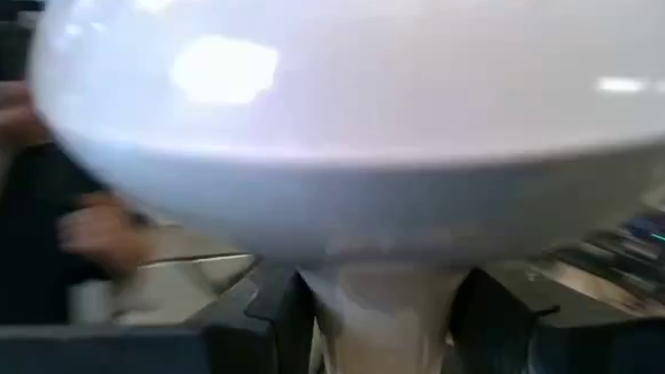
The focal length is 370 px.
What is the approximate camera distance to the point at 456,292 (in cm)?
8.4

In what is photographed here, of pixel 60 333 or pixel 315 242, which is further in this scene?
pixel 315 242

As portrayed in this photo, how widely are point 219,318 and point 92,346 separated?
0.024 m

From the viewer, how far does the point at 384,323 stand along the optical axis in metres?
0.077

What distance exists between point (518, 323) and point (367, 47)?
5.2 centimetres

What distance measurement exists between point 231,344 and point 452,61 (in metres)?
0.042

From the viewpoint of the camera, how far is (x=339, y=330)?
0.083m

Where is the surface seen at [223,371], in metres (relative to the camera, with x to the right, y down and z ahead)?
(-0.011, 0.019, 0.039)

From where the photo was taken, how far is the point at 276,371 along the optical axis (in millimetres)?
61

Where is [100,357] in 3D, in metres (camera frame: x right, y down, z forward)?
(-0.022, 0.016, 0.035)

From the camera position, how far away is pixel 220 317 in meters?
0.058

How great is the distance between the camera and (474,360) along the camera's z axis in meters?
0.080

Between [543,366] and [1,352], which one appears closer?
[1,352]

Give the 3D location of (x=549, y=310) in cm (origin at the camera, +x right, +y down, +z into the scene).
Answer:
(3.6, 2.0, 6.0)

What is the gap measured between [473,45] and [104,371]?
5.4cm

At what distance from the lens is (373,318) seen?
0.077 meters

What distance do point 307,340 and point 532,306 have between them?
0.157ft

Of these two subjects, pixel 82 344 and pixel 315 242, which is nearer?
pixel 82 344

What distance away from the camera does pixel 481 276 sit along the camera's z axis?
7.6 cm

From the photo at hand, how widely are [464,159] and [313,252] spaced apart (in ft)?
0.090

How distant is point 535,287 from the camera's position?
68mm
